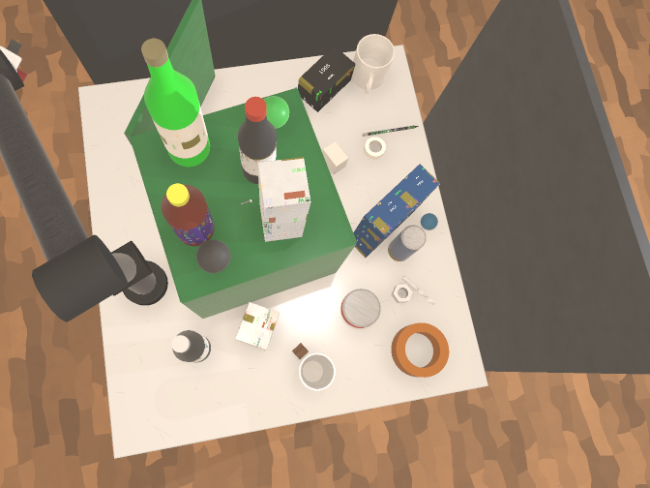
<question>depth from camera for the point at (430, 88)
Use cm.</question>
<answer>237.6 centimetres</answer>
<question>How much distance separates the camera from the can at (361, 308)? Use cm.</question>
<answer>116.2 centimetres</answer>
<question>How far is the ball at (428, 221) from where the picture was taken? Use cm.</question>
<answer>122.1 centimetres</answer>
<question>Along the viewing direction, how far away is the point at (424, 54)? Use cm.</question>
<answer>241.2 centimetres</answer>
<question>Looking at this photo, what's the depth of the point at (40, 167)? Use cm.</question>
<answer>68.2 centimetres</answer>
